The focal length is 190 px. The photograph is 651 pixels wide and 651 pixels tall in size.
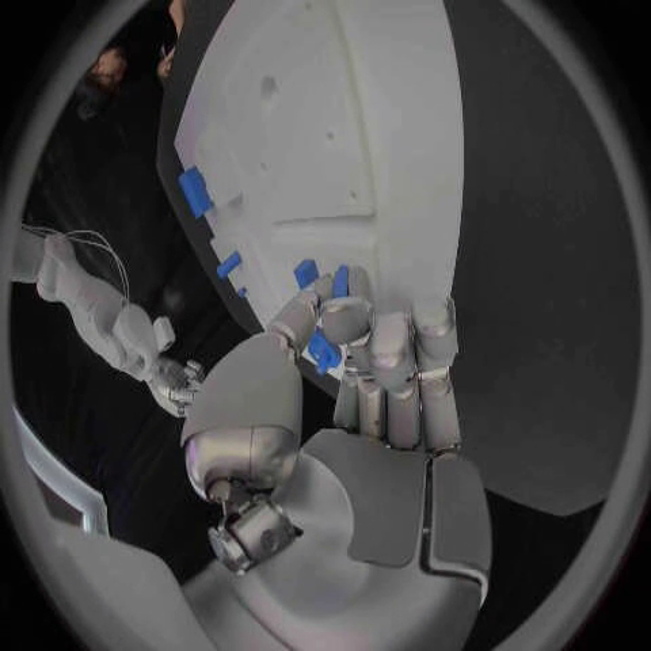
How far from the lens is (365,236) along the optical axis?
0.121 meters

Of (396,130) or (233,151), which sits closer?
(396,130)

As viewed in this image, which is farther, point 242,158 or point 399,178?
point 242,158

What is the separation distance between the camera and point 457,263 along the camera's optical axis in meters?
0.096

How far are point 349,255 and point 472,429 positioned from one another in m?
0.222

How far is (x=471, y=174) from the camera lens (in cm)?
6.2

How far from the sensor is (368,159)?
8.6cm

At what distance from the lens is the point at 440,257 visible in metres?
0.097

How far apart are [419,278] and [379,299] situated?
0.035 metres

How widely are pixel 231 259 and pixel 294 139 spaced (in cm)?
17.7

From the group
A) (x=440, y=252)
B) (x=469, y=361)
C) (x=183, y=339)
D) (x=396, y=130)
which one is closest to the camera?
(x=396, y=130)

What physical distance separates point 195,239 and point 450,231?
61.2 centimetres

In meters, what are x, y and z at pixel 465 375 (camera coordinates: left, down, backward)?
(-0.125, 0.035, -0.140)

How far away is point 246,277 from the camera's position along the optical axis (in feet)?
0.905

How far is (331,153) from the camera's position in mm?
90

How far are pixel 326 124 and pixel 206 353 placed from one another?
1281 millimetres

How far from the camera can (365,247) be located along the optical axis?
0.118 meters

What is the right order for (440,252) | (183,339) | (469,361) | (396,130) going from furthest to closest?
(183,339) > (469,361) > (440,252) > (396,130)

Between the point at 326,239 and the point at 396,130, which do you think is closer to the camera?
the point at 396,130

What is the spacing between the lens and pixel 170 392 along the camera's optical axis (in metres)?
0.259

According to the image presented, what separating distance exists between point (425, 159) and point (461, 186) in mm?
21

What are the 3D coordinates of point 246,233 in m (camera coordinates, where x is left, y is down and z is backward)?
(0.109, -0.099, -0.218)

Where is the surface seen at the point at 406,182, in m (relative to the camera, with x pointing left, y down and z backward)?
(-0.042, -0.064, -0.084)
